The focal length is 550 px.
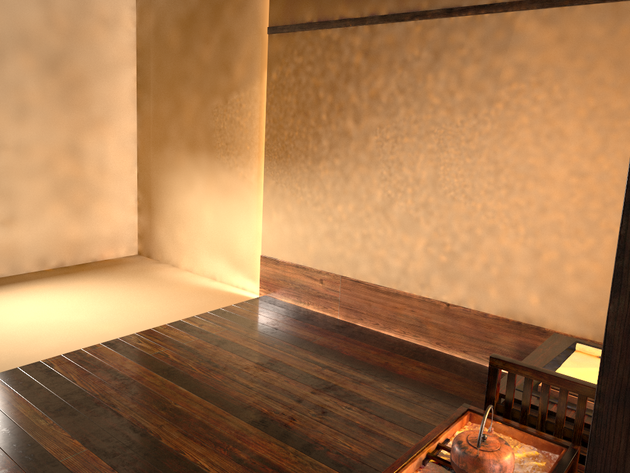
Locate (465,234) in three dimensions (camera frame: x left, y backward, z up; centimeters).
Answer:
(-89, -324, -8)

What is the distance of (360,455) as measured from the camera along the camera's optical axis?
7.47ft

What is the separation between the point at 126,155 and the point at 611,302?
17.0 ft

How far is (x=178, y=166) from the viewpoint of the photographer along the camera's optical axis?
497 centimetres

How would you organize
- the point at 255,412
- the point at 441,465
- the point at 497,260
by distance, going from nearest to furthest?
1. the point at 441,465
2. the point at 255,412
3. the point at 497,260

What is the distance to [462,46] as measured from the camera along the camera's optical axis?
3.13 metres

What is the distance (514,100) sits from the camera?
2974mm

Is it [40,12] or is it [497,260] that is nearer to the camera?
[497,260]

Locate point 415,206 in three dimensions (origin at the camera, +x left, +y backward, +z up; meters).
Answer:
(-0.63, -3.43, 0.09)

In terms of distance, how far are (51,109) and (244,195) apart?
6.01 feet

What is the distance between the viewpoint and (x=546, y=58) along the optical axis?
9.35 feet

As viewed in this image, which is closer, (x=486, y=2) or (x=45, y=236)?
(x=486, y=2)

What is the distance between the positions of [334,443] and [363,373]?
0.72m

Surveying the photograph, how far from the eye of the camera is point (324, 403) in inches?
106

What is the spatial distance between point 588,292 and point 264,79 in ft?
8.90

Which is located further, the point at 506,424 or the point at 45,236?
the point at 45,236

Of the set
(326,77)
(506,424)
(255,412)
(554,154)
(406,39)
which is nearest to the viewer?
(506,424)

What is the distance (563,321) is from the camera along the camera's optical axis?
9.61 feet

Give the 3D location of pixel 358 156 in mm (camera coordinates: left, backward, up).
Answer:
(-295, -3662, 433)

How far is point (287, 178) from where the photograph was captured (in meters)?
4.09

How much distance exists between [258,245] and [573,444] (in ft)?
9.68

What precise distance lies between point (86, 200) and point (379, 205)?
9.52 feet

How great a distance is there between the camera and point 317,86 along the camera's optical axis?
3824 mm
